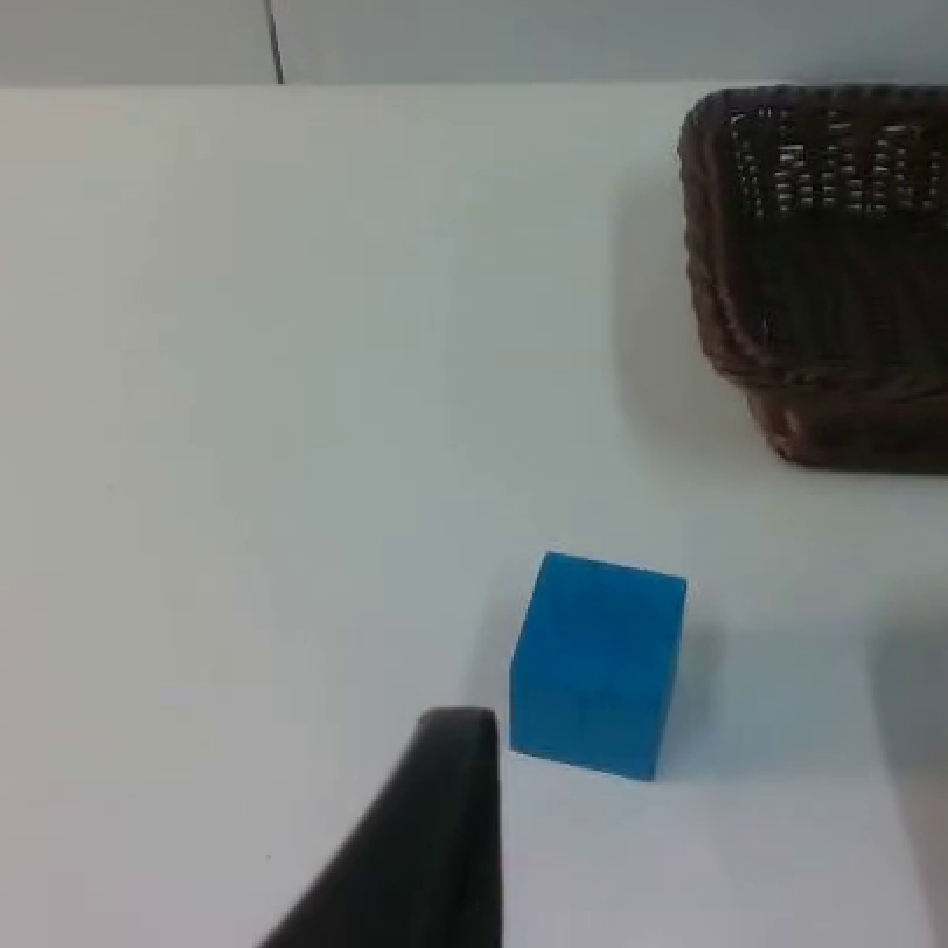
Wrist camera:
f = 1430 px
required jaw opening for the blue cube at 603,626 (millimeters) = 50
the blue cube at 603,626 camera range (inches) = 18
